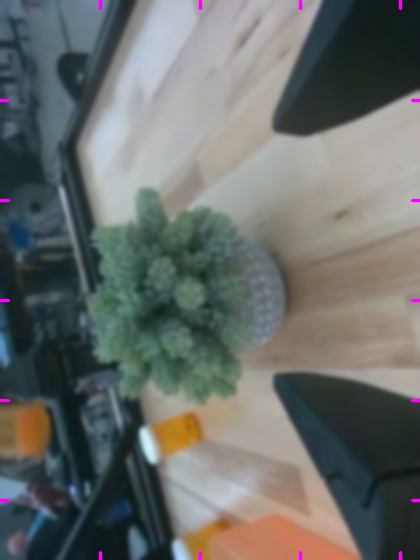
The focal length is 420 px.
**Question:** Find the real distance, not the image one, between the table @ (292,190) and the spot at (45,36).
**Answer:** 4.345 metres.

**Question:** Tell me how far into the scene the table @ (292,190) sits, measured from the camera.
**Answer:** 0.301 metres.

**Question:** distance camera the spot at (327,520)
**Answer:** 0.335 metres.

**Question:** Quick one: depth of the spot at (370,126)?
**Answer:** 0.238 metres.

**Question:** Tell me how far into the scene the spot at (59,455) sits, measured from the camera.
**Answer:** 1.182 metres.

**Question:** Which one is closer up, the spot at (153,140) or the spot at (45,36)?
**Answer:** The spot at (153,140).

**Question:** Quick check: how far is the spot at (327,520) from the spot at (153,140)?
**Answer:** 0.420 metres.

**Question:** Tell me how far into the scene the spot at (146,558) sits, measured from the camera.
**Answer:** 0.665 metres.

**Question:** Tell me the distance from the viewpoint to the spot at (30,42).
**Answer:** 4.150 metres.

